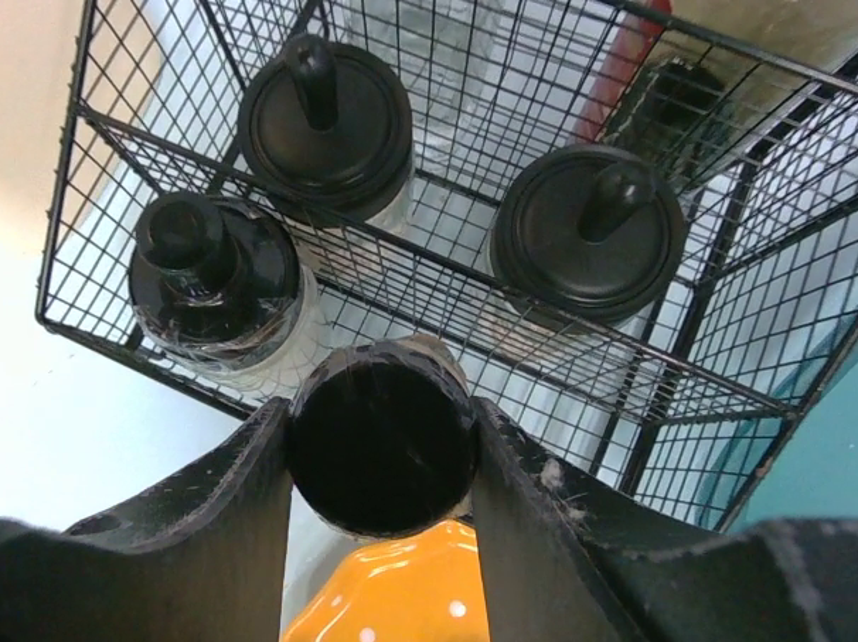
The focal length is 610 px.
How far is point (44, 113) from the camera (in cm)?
38.0
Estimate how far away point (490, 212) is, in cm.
34.3
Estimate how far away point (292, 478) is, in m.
0.128
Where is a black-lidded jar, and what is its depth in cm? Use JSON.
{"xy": [222, 289], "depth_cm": 19.1}
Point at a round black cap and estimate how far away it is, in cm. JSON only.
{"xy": [589, 229], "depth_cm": 19.1}
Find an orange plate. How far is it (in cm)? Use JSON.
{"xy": [394, 621], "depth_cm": 31.0}
